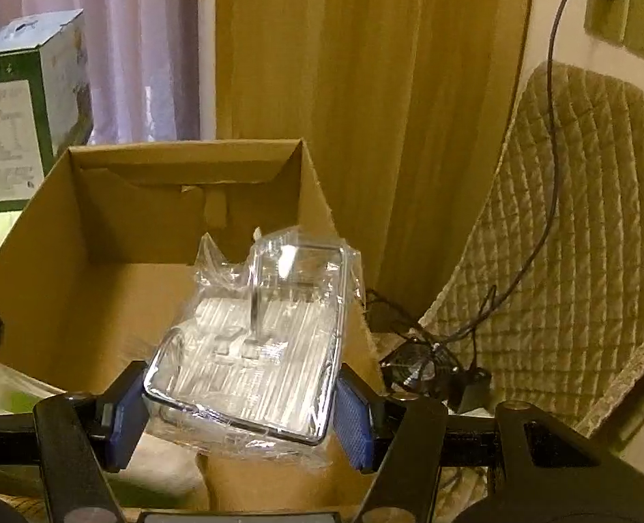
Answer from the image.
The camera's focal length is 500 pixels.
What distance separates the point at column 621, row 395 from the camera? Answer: 0.496 metres
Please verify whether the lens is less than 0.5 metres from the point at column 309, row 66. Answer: No
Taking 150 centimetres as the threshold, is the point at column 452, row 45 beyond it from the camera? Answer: No
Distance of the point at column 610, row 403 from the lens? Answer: 0.508 metres
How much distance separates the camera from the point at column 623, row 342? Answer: 0.505 metres
